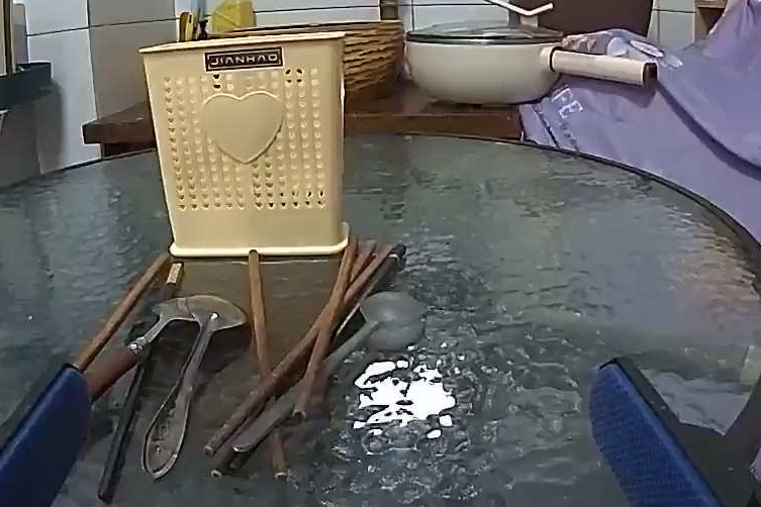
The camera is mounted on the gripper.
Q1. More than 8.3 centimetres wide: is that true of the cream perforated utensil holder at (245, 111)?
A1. Yes.

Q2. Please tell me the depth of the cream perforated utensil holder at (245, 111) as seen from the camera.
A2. 420 millimetres.

